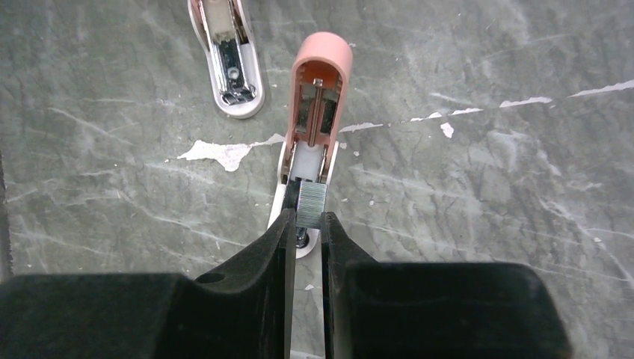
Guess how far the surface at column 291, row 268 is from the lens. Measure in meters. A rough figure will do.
0.12
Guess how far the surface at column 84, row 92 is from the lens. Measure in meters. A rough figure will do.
0.19
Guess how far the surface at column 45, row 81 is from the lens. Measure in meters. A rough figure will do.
0.19
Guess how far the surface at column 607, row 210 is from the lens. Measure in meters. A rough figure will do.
0.18
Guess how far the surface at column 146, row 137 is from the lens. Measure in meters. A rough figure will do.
0.18
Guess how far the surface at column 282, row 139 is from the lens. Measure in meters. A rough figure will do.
0.18
